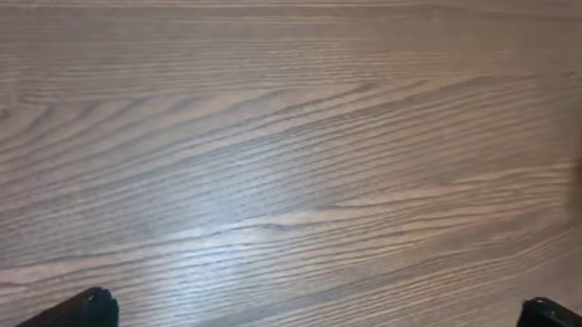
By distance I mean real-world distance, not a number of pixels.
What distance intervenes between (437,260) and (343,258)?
0.338 ft

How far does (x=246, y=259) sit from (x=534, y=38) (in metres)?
0.491

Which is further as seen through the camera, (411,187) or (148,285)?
(411,187)

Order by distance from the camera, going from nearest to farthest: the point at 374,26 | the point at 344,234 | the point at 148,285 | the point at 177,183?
the point at 148,285
the point at 177,183
the point at 344,234
the point at 374,26

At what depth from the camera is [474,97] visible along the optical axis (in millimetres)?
492

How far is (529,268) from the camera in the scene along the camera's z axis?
0.447 meters

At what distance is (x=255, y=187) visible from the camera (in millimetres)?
381

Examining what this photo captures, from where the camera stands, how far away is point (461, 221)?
0.437m

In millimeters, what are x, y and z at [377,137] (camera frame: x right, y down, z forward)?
(90, -26, 434)

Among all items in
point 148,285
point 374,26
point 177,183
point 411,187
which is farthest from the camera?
point 374,26

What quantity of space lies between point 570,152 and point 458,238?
22.4cm

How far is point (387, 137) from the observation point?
438 mm

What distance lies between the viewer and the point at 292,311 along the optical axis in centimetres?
36.0

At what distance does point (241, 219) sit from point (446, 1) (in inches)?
15.03

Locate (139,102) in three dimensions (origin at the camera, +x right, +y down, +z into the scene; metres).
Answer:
(-0.129, -0.052, 0.372)

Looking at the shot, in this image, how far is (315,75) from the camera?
0.434 meters

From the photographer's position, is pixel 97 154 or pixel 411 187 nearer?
pixel 97 154

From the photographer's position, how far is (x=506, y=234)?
45.1 cm

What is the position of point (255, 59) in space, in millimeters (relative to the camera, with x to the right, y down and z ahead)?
(-34, -101, 418)

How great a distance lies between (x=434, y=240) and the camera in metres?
0.421

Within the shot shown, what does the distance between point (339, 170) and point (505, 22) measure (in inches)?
13.38

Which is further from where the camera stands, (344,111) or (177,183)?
(344,111)

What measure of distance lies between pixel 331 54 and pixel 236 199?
18.7 centimetres
